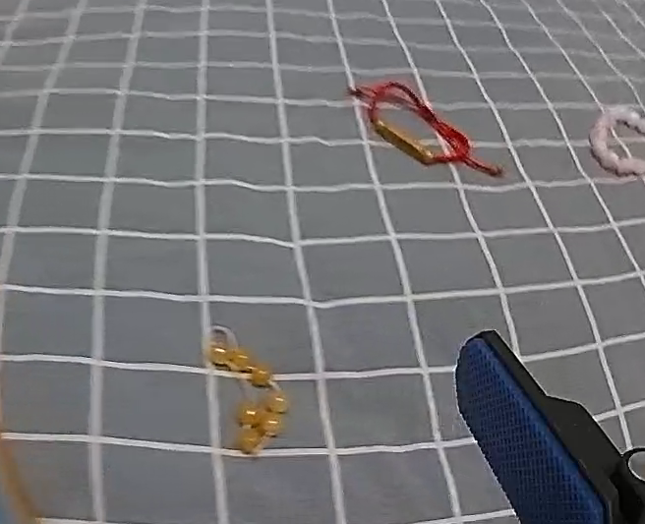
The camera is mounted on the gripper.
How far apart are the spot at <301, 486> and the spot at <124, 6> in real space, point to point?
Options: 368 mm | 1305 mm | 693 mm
368 mm
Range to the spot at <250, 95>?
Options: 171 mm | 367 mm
367 mm
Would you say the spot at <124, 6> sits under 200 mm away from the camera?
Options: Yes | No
No
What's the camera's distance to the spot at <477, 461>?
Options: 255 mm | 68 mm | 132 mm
255 mm
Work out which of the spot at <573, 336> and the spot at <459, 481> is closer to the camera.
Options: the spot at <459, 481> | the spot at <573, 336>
the spot at <459, 481>
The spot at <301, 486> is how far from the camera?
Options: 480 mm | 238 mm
238 mm
